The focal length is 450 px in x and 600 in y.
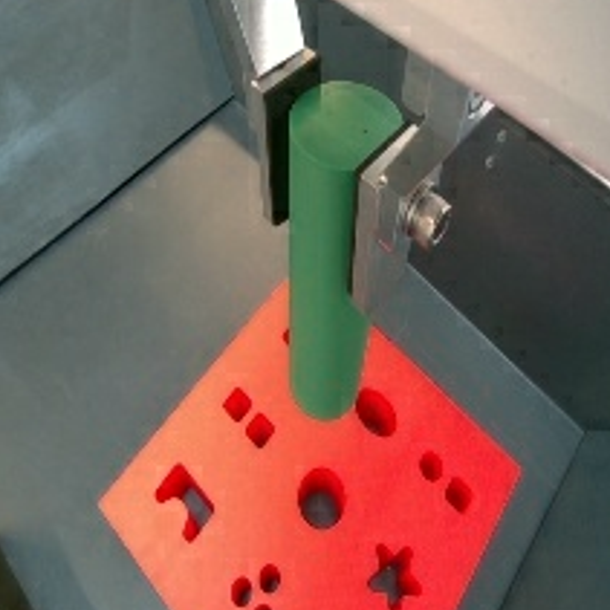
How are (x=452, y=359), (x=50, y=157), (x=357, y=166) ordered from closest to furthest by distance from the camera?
(x=357, y=166) < (x=452, y=359) < (x=50, y=157)

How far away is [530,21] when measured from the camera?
63 millimetres

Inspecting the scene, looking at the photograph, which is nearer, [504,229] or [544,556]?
[544,556]

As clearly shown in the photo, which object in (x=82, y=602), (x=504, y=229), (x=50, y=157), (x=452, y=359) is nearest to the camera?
(x=82, y=602)

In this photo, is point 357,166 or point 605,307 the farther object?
point 605,307

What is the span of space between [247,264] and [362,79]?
181 mm

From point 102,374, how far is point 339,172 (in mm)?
371

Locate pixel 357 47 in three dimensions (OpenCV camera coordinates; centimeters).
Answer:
(5.0, -18.5, 43.7)

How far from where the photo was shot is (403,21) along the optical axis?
0.259ft

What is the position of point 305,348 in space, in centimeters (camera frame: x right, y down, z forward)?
(0.0, 1.2, 17.0)

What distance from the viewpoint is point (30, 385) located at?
0.416m

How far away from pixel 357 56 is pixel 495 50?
0.402 metres

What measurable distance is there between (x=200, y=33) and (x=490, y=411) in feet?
1.520

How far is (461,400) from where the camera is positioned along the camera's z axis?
0.423 meters

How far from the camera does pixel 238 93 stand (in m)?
0.576

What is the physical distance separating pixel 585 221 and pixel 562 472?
170 mm

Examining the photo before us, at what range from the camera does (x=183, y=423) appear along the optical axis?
0.354 metres

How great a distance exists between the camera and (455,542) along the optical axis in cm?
32.3

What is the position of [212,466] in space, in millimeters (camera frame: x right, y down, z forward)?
(-70, 93, 340)

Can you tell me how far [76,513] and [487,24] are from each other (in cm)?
40.8

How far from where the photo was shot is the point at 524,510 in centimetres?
38.1

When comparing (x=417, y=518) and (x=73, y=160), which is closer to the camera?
(x=417, y=518)

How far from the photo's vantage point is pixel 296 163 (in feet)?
0.417
